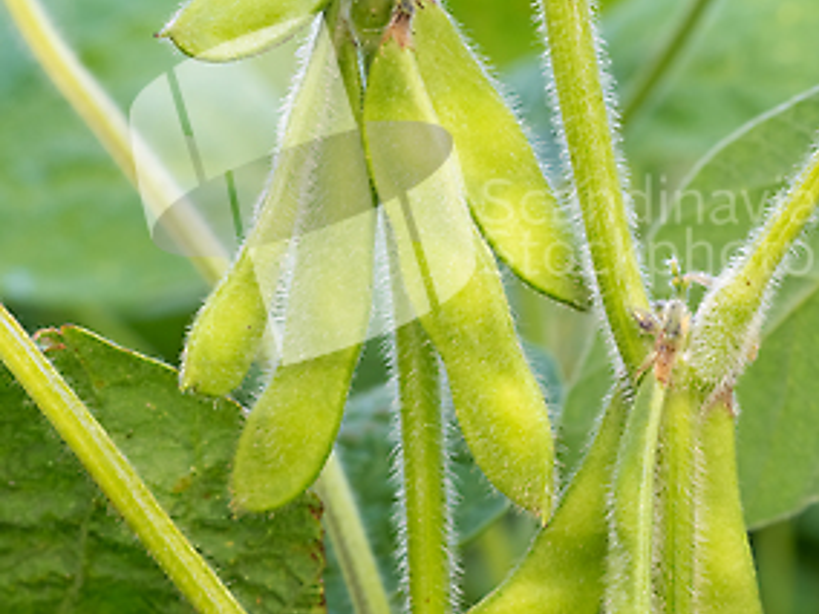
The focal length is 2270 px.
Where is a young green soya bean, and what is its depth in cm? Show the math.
Pixel: (457, 281)
Edge pixels: (382, 44), (543, 517)
Size in pixels = √((543 - 382)² + (517 - 44)²) = 500 px
Real size ≈ 4.8 cm
Depth = focal length × real size / size in pixels = 2270 × 4.8 / 500 = 21.8 cm
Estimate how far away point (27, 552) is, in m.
0.251
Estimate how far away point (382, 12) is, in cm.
21.9
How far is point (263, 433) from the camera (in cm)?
22.1
